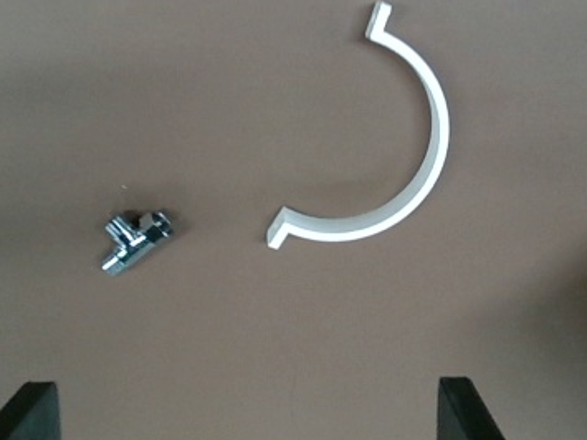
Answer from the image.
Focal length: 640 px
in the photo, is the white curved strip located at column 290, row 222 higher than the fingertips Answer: Yep.
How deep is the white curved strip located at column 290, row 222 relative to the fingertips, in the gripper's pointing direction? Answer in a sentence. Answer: Moving straight along its axis, the tool tip reaches the level of the white curved strip located at column 290, row 222 after 30.8 centimetres.
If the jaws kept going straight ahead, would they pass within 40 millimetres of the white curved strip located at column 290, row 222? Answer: Yep.
